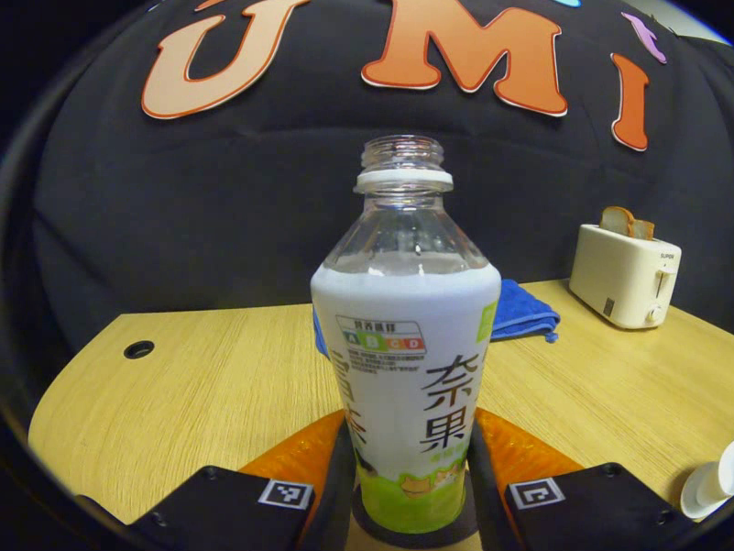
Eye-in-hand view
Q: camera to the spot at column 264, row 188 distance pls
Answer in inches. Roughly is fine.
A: Around 7in
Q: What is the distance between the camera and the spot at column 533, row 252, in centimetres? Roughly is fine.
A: Around 23cm
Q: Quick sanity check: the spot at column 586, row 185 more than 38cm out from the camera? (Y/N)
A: N
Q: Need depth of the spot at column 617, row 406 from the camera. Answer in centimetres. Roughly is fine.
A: Around 9cm
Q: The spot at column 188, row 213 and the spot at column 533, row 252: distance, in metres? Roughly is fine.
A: Around 0.29m
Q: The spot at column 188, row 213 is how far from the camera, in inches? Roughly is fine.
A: Around 7in
